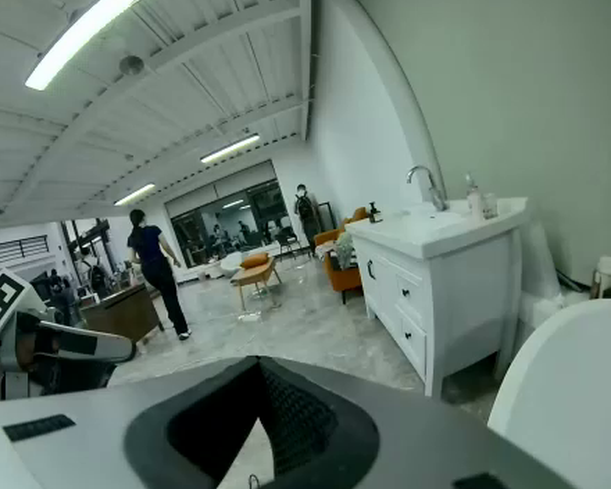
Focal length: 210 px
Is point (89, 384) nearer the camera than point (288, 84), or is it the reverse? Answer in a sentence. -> Point (89, 384) is the nearer one.
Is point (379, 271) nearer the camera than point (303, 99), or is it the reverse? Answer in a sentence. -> Point (379, 271) is the nearer one.
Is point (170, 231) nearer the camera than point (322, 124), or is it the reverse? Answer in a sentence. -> Point (322, 124) is the nearer one.
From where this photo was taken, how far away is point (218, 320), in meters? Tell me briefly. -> 2.34 m.
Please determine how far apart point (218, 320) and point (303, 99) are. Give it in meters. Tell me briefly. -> 3.49 m
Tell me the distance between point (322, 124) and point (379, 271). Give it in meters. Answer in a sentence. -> I get 2.83 m.
